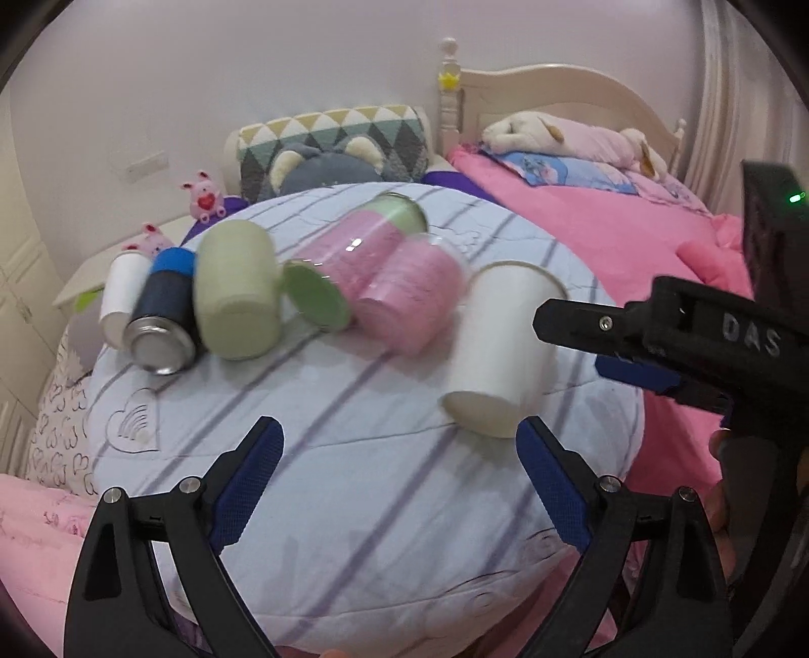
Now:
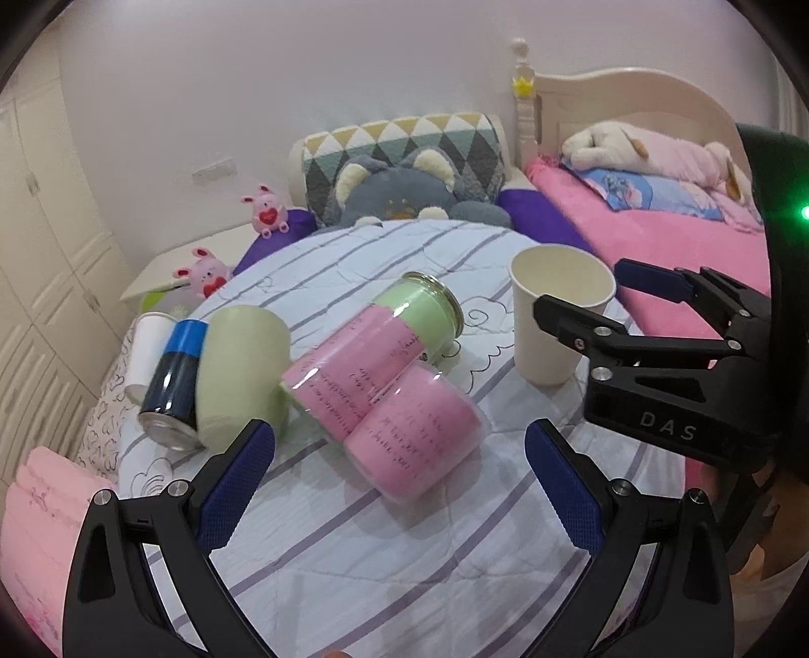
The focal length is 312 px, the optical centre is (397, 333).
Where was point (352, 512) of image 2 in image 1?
[363, 380]
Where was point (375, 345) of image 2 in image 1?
[370, 232]
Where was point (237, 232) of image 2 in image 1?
[170, 225]
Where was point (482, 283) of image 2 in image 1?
[431, 218]
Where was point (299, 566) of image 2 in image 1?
[324, 442]
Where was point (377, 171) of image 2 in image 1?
[310, 157]
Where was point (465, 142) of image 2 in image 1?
[393, 131]
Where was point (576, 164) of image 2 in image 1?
[495, 148]
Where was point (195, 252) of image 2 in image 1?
[144, 228]
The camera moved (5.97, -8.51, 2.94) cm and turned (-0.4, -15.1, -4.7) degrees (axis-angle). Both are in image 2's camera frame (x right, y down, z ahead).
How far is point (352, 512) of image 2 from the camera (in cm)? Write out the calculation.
In image 1: (363, 380)
Lens distortion: too large to triangulate
Depth by eye ≈ 17.3 cm
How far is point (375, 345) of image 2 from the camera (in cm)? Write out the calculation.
In image 1: (370, 232)
Lens distortion: small
With the camera's turn undone = (370, 232) rotated by (0.4, 15.1, 4.7) degrees = (462, 229)
Parallax in y = 229 − 345 = -116 px
Pixels from centre = 229 − 333 = -104 px
Depth = (focal length × move down − pixels from centre × move ahead) / parallax = (312 × (-8.51) − (-104) × 2.94) / (-116) = (-2655.12 − (-305.76)) / (-116) = -2349.36 / (-116) = 20.3 cm
